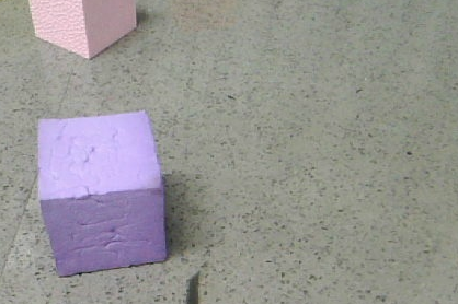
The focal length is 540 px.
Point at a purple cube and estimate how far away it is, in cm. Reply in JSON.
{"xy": [100, 176], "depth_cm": 25.8}
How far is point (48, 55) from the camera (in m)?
0.439
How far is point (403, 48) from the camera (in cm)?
43.7
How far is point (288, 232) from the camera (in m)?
0.309
